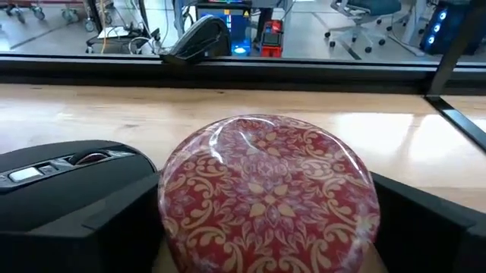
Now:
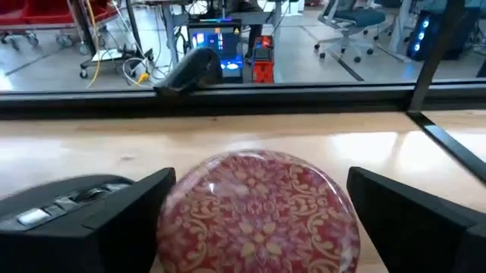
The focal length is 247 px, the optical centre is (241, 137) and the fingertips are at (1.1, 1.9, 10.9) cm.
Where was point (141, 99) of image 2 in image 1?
[147, 66]
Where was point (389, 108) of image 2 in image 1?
[405, 90]
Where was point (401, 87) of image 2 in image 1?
[422, 68]
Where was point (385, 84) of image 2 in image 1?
[405, 64]
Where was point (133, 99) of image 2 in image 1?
[138, 66]
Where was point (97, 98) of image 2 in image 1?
[102, 62]
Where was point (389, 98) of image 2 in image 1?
[407, 80]
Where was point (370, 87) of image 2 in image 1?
[388, 67]
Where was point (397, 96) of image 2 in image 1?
[416, 78]
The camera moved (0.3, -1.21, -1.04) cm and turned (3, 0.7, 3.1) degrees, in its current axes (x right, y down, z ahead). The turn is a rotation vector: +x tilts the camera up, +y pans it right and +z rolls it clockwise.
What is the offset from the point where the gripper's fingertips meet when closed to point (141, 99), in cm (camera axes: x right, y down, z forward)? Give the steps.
In image 1: (147, 66)
Lens distortion: small
Without the rotation = (147, 66) rotated by (-3, -0.7, -3.1) degrees = (141, 85)
Parallax in y = 85 - 99 = -14 px
Pixels from centre = 85 - 137 = -52 px
Depth = (focal length * move down - pixels from centre * move ahead) / parallax = (247 * (-1.21) - (-52) * (-1.04)) / (-14) = (-298.87 - 54.08) / (-14) = -352.95 / (-14) = 25.2 cm
Right of the camera = (x - centre x) * depth / focal length = (141 - 241) * 25.2 / 247 = -10.2 cm
Down from the camera = (y - centre y) * depth / focal length = (99 - 137) * 25.2 / 247 = -3.9 cm
Offset = (right, down, depth) - fingertips = (-10.2, -3.9, 25.2) - (1.1, 1.9, 10.9) = (-11.3, -5.8, 14.3) cm
If I closed now, would that point be between the fingertips? no
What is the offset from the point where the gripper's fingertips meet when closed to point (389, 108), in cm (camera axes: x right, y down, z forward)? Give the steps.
In image 1: (405, 90)
Lens distortion: small
Without the rotation = (405, 90) rotated by (-3, -0.7, -3.1) degrees = (397, 95)
Parallax in y = 95 - 108 = -13 px
Pixels from centre = 95 - 137 = -42 px
Depth = (focal length * move down - pixels from centre * move ahead) / parallax = (247 * (-1.21) - (-42) * (-1.04)) / (-13) = (-298.87 - 43.68) / (-13) = -342.55 / (-13) = 26.4 cm
Right of the camera = (x - centre x) * depth / focal length = (389 - 241) * 26.4 / 247 = 15.8 cm
Down from the camera = (y - centre y) * depth / focal length = (108 - 137) * 26.4 / 247 = -3.1 cm
Offset = (right, down, depth) - fingertips = (15.8, -3.1, 26.4) - (1.1, 1.9, 10.9) = (14.7, -5.0, 15.5) cm
If I closed now, would that point be between the fingertips? no
